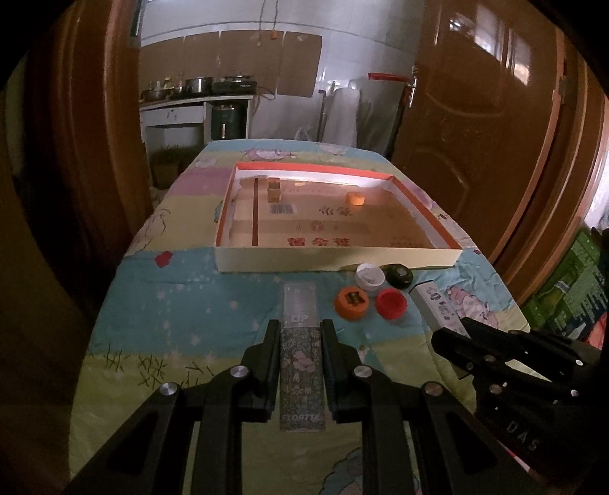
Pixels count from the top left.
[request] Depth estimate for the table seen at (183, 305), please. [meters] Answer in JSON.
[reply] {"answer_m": 0.188}
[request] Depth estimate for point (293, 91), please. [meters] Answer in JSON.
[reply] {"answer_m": 1.665}
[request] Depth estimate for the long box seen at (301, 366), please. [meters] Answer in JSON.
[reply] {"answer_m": 0.100}
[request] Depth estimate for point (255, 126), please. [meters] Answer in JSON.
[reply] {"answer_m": 1.795}
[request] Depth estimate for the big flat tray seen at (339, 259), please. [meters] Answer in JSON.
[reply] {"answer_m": 0.234}
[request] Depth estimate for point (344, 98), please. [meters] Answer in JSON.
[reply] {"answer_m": 1.192}
